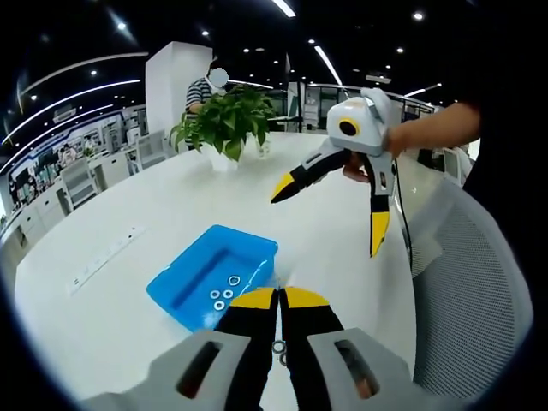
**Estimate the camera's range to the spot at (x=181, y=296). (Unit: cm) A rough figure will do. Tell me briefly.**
Measured from the camera, the spot at (x=181, y=296) is 22 cm away.

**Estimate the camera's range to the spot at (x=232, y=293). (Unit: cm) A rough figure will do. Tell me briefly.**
Measured from the camera, the spot at (x=232, y=293) is 23 cm away.

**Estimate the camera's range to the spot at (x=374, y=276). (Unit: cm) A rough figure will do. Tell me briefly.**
Measured from the camera, the spot at (x=374, y=276) is 25 cm away.

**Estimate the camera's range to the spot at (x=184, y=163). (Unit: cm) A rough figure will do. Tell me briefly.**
Measured from the camera, the spot at (x=184, y=163) is 84 cm away.

